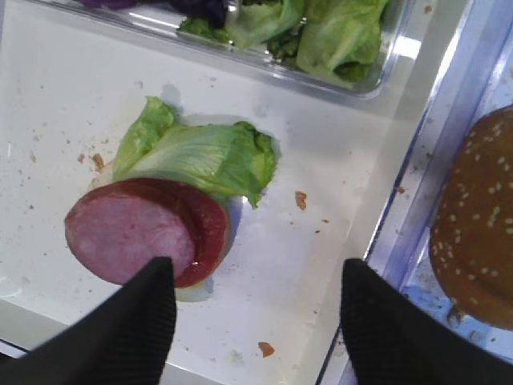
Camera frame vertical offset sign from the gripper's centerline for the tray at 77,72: Up.
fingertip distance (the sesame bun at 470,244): 83 mm.
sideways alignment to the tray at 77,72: Left by 106 mm.
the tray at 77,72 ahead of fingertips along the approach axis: 142 mm.
